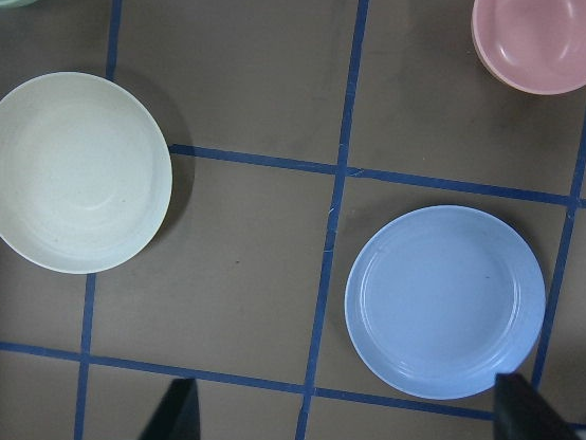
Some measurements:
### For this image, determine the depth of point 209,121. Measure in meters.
0.506 m

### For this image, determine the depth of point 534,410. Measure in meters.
0.122 m

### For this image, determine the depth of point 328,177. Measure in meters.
0.508 m

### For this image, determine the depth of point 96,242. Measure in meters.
0.520 m

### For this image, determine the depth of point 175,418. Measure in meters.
0.124 m

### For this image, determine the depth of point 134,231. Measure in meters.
0.511 m

